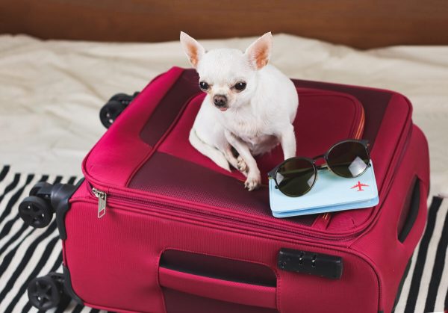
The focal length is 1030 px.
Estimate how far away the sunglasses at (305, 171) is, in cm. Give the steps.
Opposite edges: (275, 184), (370, 151)
Actual size: about 13.8 cm
Apparent size = sqrt((370 - 275)^2 + (184 - 151)^2) = 101 px
Distance = focal length * actual size / apparent size = 1030 * 13.8 / 101 = 140.7 cm
